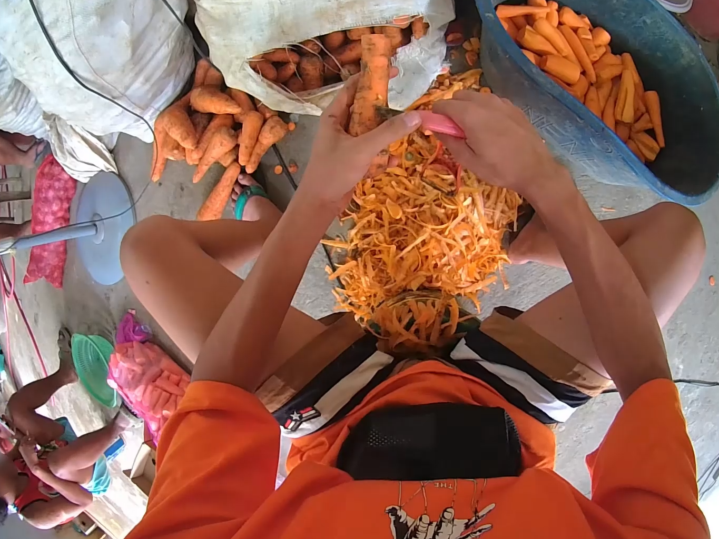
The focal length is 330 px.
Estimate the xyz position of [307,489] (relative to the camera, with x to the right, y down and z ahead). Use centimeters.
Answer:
(-4.6, 19.0, 23.1)

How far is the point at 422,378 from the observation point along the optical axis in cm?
37.2

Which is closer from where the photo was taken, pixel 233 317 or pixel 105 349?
pixel 233 317

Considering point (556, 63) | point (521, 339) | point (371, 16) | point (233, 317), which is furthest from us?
point (556, 63)

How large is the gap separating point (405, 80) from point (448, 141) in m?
0.44

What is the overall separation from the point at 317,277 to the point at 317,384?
46.2cm

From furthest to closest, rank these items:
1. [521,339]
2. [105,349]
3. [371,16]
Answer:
[105,349] > [371,16] > [521,339]

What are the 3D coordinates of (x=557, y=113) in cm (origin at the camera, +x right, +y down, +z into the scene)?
(39.5, -31.6, 51.0)

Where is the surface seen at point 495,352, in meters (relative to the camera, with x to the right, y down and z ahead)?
(0.183, 0.112, 0.402)

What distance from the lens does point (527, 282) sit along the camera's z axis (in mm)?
751

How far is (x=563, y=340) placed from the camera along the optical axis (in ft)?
1.09

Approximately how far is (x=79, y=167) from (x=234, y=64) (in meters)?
0.78

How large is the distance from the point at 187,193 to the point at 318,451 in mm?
812

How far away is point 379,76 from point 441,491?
1.234ft

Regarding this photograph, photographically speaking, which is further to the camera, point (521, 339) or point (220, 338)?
point (521, 339)

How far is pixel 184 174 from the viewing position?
854 mm

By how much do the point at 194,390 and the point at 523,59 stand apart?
2.146 feet

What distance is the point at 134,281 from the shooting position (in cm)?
32.8

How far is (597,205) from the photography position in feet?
2.29

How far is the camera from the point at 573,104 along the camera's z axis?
0.41 m

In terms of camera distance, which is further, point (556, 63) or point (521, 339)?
point (556, 63)

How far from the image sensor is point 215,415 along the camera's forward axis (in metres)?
0.27

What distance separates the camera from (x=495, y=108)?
269mm
